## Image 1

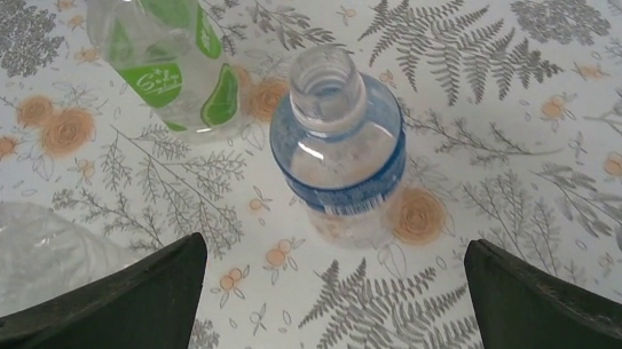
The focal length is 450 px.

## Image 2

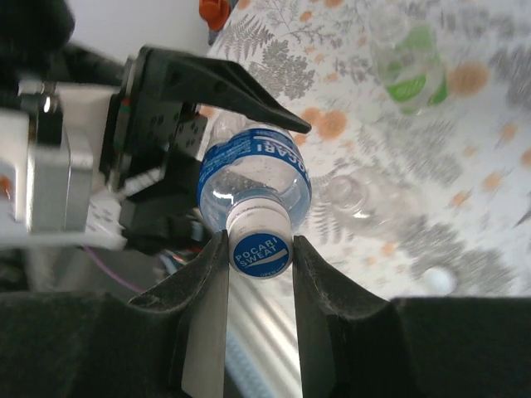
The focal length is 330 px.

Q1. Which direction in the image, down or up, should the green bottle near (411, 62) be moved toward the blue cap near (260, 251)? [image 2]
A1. down

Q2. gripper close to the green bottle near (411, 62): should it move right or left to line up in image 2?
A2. right

